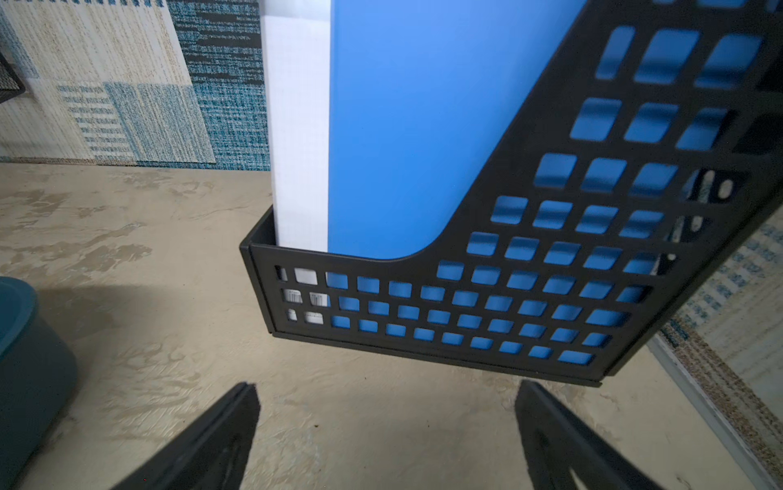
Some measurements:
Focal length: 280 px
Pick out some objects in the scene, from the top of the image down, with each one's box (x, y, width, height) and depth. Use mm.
1. black mesh object: [241, 0, 542, 385], 111 mm
2. blue folder: [328, 0, 433, 259], 144 mm
3. white paper notebook: [261, 0, 69, 251], 143 mm

